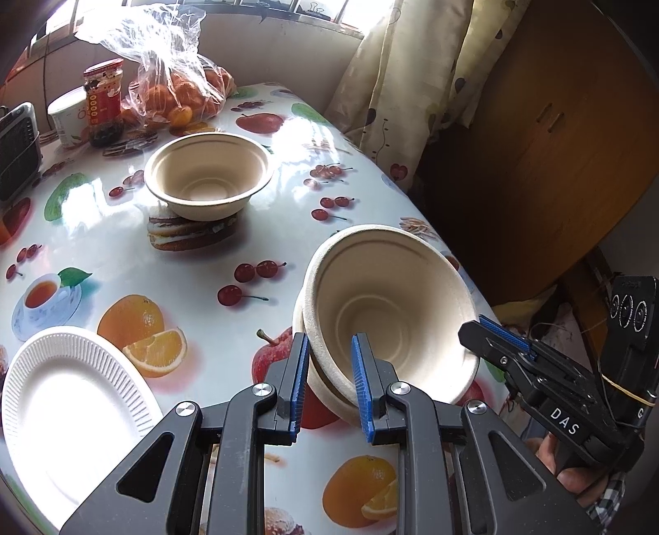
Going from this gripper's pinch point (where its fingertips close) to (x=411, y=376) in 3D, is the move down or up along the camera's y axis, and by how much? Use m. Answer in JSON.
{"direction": "down", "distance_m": 0.039}

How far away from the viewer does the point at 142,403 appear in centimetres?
11.2

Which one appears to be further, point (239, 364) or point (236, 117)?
point (236, 117)

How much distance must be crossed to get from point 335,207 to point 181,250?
179 mm

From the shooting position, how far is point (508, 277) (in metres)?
0.777

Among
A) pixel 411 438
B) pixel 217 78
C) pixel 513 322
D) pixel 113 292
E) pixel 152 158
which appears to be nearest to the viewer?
pixel 411 438

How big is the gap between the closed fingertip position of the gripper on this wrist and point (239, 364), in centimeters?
8.1

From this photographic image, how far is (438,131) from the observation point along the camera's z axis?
2.686 ft

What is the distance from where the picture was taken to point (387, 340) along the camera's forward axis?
189 mm

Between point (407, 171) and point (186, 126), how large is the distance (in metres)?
0.478

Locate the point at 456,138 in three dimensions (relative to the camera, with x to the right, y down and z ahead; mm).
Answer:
(492, -529, 779)

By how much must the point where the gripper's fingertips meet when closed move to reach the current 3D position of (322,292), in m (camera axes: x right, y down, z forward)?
(-0.003, -0.025, 0.026)

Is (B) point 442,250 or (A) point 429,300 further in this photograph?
(B) point 442,250

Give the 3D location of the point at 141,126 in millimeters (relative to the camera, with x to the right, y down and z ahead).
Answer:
(-295, -236, 265)

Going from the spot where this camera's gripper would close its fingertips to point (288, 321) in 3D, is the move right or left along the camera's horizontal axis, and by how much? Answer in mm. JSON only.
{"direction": "left", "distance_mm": 32}

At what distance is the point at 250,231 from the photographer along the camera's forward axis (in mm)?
238

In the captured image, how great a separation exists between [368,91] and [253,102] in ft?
1.146

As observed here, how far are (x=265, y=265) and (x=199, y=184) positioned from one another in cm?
13.1

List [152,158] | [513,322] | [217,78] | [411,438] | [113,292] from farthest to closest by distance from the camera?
1. [513,322]
2. [217,78]
3. [152,158]
4. [113,292]
5. [411,438]

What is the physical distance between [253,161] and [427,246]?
0.197 meters

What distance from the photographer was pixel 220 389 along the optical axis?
0.156 meters

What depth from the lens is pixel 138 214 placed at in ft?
0.661

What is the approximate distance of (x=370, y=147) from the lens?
51.6 centimetres

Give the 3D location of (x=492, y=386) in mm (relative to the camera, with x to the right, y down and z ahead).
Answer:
(193, 129, 231)

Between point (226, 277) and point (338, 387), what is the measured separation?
0.139 meters

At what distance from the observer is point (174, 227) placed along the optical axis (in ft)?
0.687
